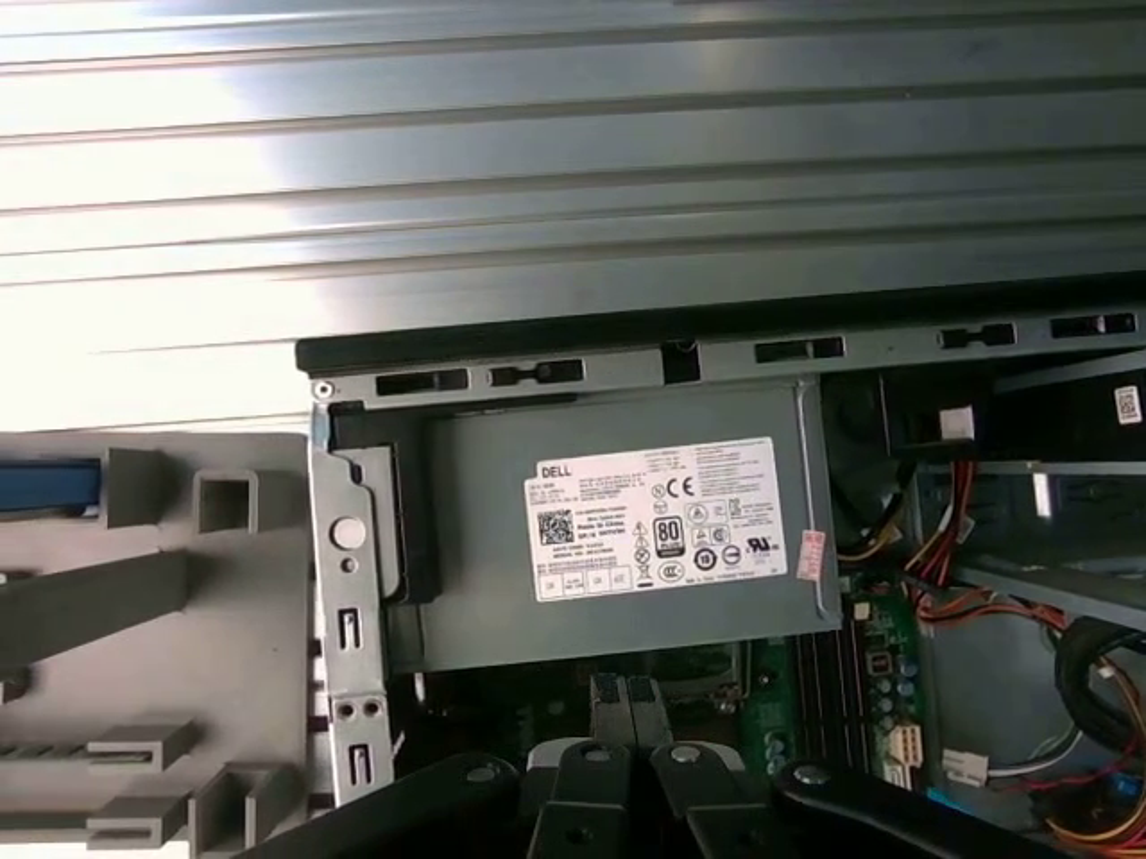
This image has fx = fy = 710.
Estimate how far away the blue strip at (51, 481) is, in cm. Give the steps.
Physical span ≈ 2.3 cm
Endpoints: (51, 462), (51, 514)
Span in the image = 514 - 462 = 52 px
Depth = focal length × physical span / span in the image = 710 × 2.3 / 52 = 31.4 cm
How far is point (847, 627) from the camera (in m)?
0.354
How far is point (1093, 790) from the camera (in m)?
0.363
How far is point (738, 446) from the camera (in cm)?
21.9
